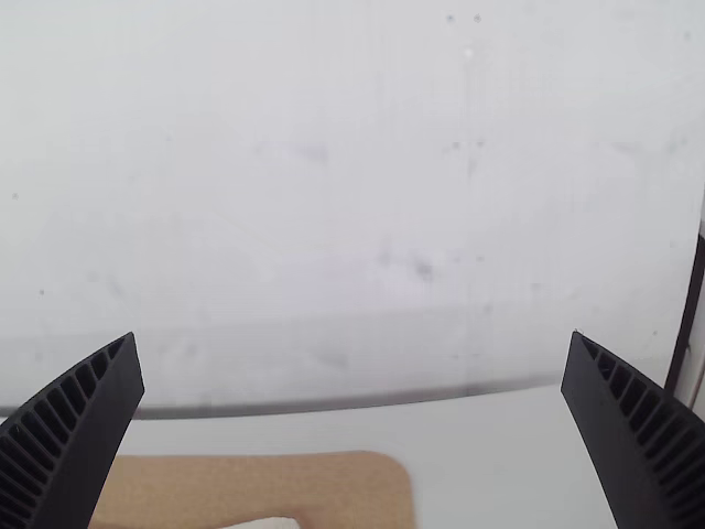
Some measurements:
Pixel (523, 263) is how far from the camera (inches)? ~29.8 in
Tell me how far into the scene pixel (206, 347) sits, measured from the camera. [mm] ~812 mm
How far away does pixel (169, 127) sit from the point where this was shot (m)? ~0.649 m
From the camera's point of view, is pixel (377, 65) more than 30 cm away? yes
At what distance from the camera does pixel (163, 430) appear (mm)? ~513 mm
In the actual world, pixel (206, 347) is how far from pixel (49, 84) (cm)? ~42.3 cm
